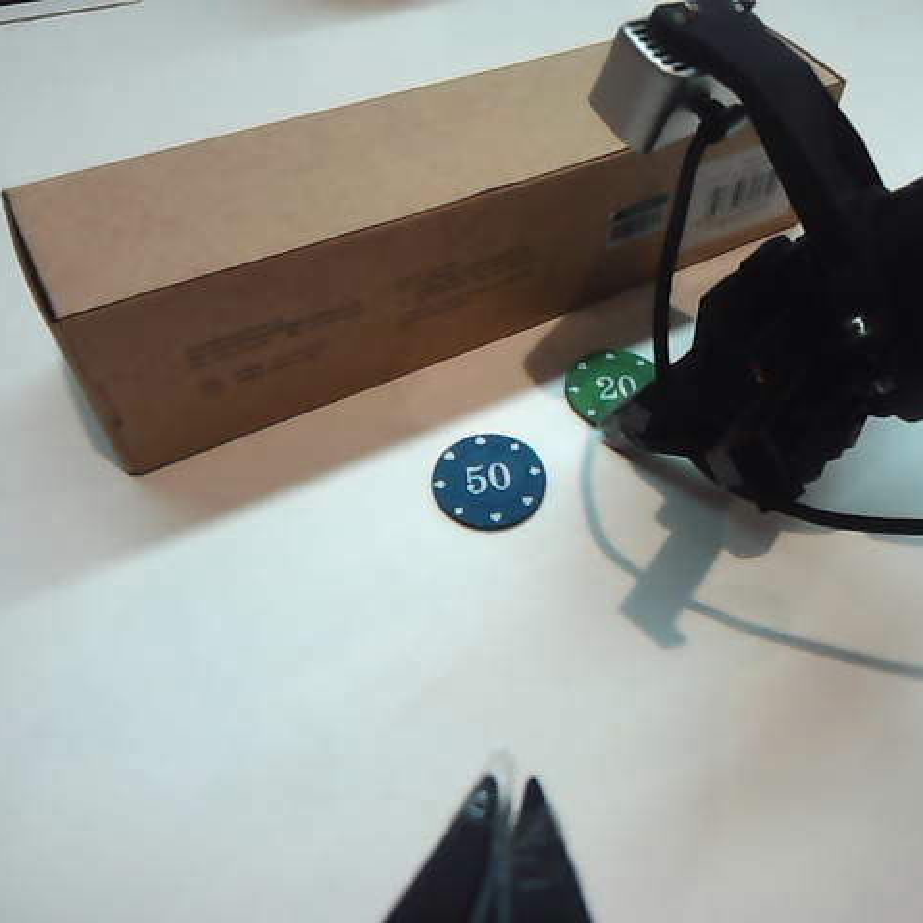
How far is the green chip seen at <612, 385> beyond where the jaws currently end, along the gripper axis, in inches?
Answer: Still 9.2 in.
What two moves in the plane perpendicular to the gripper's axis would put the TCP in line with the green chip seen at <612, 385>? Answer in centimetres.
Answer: Move the gripper 1.5 cm right and 5.2 cm down.
